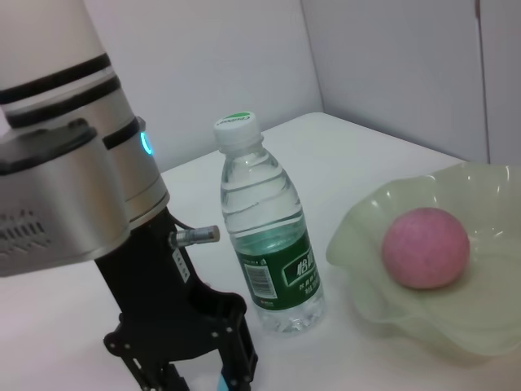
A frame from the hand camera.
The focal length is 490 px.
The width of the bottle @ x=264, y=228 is 5.8 centimeters.
